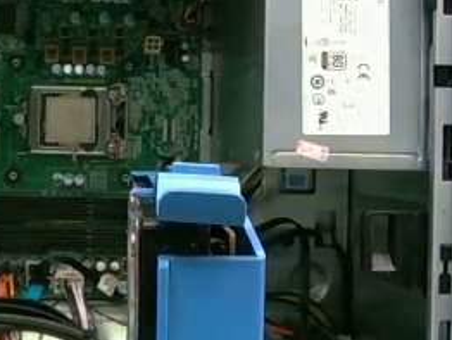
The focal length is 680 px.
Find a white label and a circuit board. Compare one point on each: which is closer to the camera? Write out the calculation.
White label: at (345, 7), depth ≈ 32.7 cm
Circuit board: at (6, 88), depth ≈ 45.4 cm
Depths: 32.7 < 45.4
Closer to the camera: white label
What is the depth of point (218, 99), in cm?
45.9
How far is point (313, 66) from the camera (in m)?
0.325
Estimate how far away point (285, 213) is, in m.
0.476
